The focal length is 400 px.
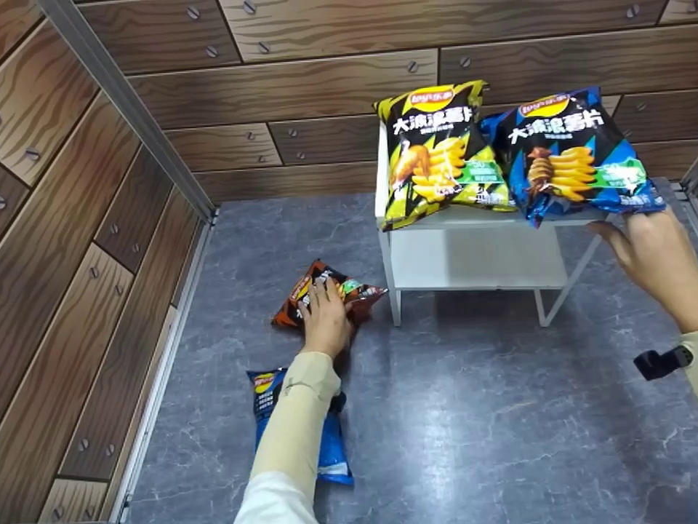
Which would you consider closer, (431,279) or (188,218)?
(431,279)

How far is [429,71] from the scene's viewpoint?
70.2 cm

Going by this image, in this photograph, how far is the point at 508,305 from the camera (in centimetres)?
77.3

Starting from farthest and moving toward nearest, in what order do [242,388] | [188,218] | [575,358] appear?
[188,218], [242,388], [575,358]

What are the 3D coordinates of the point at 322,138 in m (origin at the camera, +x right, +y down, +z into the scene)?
(-0.056, -0.268, 0.858)

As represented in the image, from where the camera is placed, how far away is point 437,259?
2.192 ft

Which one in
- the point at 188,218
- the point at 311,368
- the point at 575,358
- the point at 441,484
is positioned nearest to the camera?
the point at 311,368

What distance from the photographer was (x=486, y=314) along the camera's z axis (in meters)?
0.768

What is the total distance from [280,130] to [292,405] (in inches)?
22.36

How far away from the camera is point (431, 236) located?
698 millimetres

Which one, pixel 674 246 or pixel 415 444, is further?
pixel 415 444

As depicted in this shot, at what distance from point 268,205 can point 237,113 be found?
0.264 m

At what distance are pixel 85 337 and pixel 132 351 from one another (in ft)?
0.380

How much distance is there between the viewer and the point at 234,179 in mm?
999

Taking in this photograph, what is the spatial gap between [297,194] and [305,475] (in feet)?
2.312

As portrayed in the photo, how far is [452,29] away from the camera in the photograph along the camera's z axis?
642mm

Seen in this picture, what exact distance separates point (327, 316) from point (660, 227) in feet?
1.550

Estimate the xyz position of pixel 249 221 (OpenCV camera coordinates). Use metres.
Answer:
(-0.245, -0.101, 1.002)

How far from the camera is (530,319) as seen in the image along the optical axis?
2.450ft

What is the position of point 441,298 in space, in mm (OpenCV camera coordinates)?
(191, 75, 800)

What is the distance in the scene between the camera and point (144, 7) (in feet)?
2.156

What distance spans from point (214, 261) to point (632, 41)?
0.937m

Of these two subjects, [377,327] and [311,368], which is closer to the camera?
[311,368]
